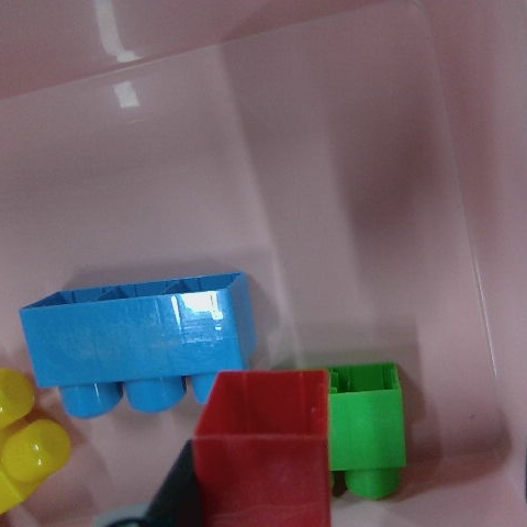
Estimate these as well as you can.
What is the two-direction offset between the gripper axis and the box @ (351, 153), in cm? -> Shift it 0.2 centimetres to the left and 10.0 centimetres up.
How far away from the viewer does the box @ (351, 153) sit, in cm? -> Approximately 23.7 centimetres.
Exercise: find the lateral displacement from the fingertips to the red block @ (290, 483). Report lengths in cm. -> For the red block @ (290, 483): 2.2 centimetres to the left.
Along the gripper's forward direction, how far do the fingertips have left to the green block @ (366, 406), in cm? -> Estimated 6.2 centimetres.
